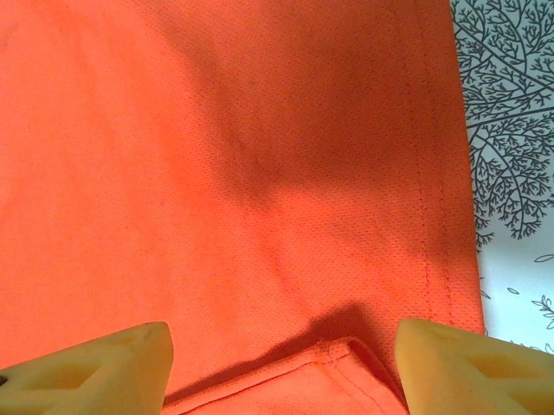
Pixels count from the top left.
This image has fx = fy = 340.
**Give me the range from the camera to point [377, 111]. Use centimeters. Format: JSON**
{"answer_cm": 12.1}

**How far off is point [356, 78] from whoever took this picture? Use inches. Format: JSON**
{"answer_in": 4.8}

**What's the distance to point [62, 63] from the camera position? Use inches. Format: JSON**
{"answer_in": 6.9}

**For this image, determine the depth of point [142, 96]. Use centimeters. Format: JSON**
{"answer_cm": 15.8}

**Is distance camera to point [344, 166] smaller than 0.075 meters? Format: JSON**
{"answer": false}

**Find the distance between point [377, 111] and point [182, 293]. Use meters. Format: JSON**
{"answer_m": 0.120}

